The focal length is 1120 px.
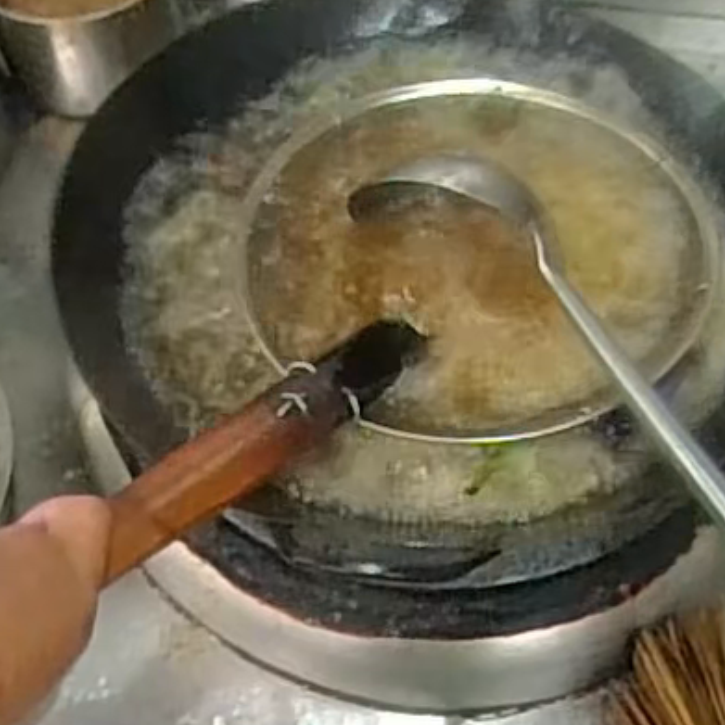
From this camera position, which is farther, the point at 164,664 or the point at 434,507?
the point at 164,664

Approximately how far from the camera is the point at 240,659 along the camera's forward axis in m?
0.75

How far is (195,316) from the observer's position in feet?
2.19

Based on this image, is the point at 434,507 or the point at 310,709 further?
the point at 310,709

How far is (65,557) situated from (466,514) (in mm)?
218

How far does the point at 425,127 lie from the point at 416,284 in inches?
5.34

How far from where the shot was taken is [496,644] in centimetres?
73.6

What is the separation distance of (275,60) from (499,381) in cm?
30.4

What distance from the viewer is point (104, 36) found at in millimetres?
976

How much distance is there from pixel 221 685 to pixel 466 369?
27.4 cm

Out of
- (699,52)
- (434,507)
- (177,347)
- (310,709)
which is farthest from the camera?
(699,52)

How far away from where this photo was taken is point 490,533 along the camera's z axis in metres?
0.59

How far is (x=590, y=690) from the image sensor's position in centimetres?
72.0

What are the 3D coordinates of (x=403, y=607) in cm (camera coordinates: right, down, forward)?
(2.5, 14.6, 66.6)

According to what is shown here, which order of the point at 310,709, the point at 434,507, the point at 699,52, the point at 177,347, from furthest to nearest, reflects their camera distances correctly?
the point at 699,52 > the point at 310,709 > the point at 177,347 > the point at 434,507

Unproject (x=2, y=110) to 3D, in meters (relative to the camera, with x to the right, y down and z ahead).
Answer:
(-0.309, -0.217, 0.990)

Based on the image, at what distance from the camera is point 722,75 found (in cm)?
104.1

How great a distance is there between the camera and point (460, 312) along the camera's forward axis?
0.67m

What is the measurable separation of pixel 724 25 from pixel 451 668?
2.215ft

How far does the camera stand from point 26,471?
0.81 m

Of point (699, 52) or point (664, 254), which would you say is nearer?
point (664, 254)

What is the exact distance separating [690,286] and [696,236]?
0.132 feet

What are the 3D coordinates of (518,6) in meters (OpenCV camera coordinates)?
(0.112, -0.255, 0.801)
